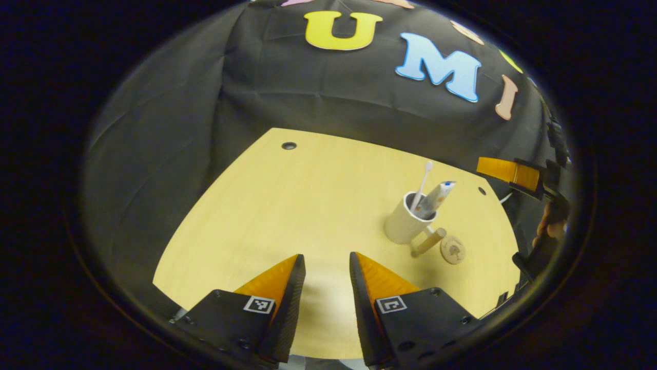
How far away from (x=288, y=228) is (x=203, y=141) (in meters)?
0.83

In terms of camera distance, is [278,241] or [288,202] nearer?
[278,241]

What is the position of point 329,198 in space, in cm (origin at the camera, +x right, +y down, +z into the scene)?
(0.4, 3.1, 43.0)

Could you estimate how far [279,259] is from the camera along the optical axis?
288 mm

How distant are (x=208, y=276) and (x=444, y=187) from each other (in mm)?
501

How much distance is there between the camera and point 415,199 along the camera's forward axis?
0.31 meters

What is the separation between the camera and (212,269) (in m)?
0.24

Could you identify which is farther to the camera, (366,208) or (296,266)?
(366,208)

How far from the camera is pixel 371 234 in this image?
1.167 ft

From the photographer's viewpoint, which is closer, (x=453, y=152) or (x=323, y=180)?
(x=323, y=180)

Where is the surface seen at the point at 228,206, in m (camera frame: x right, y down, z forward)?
(-0.260, 0.054, 0.369)

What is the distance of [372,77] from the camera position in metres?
0.55

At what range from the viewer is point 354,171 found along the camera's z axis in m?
0.54

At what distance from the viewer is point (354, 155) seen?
2.018 ft

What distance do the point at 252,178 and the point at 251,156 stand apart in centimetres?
13.6

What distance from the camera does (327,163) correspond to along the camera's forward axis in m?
0.56

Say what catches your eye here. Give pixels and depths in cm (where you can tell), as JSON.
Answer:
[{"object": "toothpaste tube", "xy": [436, 198], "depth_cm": 25.8}, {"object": "white cup", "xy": [404, 225], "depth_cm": 30.9}, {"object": "round wooden coaster", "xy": [452, 250], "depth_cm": 31.7}, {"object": "wooden desktop", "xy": [287, 205], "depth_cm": 39.6}, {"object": "white toothbrush", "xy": [424, 181]}]

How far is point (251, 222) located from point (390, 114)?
2.355 feet
